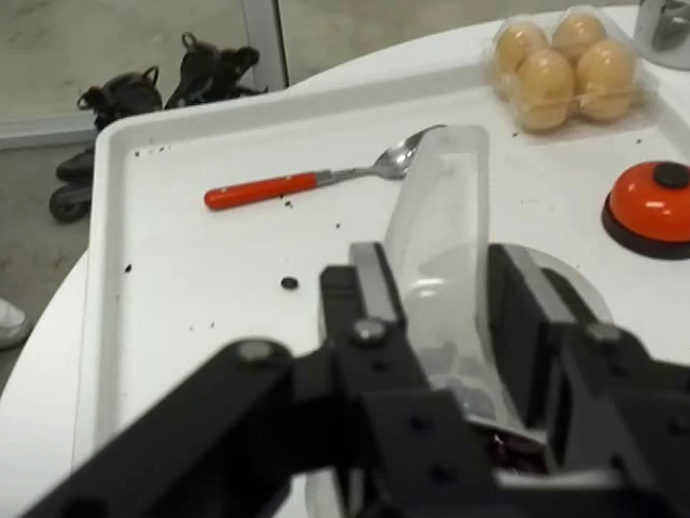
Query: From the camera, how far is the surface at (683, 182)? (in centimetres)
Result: 50.3 cm or so.
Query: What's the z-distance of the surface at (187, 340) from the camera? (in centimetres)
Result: Roughly 49.9 cm from the viewpoint.
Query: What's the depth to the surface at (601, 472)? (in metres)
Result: 0.104 m.
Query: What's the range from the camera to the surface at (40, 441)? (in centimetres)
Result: I'd say 46.0 cm.
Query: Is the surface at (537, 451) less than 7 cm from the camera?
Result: No.
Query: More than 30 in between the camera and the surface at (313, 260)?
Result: No.
